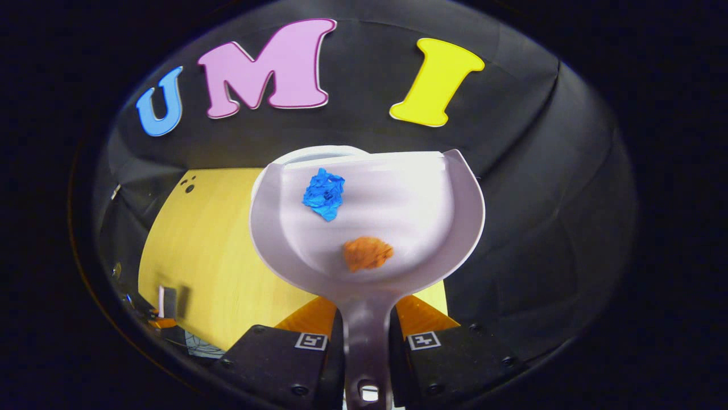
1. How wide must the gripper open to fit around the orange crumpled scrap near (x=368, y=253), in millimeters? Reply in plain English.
The orange crumpled scrap near (x=368, y=253) is roughly 44 millimeters across.
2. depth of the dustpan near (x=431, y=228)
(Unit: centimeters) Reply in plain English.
The camera sees the dustpan near (x=431, y=228) at a depth of 15.9 centimeters.
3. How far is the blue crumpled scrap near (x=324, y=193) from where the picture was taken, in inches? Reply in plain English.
The blue crumpled scrap near (x=324, y=193) is at a depth of 6.9 inches.
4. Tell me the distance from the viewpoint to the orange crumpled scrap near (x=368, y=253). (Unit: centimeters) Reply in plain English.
Along the camera's viewing axis, the orange crumpled scrap near (x=368, y=253) is 15.4 centimeters out.
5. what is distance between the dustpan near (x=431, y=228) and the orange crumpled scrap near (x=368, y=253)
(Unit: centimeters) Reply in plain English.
The actual distance between the dustpan near (x=431, y=228) and the orange crumpled scrap near (x=368, y=253) is close to 6.4 centimeters.
